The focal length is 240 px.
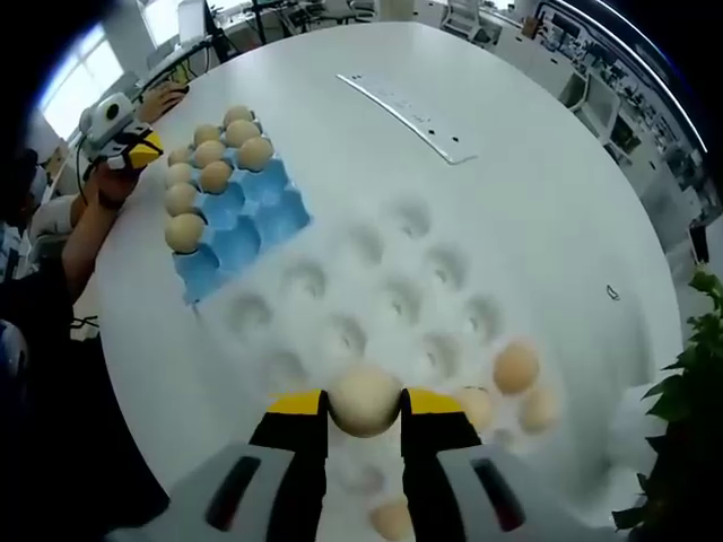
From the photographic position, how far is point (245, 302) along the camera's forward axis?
17.8cm

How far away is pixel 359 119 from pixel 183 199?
250mm

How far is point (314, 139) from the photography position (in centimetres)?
26.6

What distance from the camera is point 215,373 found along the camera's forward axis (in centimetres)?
18.7

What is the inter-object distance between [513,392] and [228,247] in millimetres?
283

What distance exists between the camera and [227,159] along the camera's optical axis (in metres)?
0.211

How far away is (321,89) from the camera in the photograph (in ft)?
1.007

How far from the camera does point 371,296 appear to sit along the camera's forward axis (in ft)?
0.598

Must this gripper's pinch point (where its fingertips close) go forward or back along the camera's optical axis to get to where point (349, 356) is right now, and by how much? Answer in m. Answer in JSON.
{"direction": "forward", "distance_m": 0.042}

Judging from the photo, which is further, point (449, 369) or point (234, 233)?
point (234, 233)

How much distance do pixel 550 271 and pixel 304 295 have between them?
0.273m

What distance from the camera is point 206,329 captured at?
19.9 cm

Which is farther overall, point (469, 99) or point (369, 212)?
point (469, 99)

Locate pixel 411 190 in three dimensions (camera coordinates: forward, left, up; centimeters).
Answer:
(24.4, -5.0, 9.8)

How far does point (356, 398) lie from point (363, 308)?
8.9 centimetres

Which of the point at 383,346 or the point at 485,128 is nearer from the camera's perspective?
the point at 383,346

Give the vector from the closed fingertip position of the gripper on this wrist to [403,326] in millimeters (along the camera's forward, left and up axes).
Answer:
(49, -17, 20)

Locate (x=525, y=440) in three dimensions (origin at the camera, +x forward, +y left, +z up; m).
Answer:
(0.144, -0.148, -0.149)

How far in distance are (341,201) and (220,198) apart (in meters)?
0.133

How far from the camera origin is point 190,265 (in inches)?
7.52

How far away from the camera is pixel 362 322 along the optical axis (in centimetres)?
17.7

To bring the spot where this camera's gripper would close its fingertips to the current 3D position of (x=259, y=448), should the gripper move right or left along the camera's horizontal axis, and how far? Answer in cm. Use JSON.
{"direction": "left", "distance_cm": 4.5}

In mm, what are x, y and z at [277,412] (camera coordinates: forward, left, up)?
(80, 35, -53)

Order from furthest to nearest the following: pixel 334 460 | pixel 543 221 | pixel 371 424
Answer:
pixel 543 221, pixel 334 460, pixel 371 424

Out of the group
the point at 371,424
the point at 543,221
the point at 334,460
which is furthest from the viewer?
the point at 543,221

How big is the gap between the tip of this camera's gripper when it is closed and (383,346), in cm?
4.5

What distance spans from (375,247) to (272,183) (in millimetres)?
130
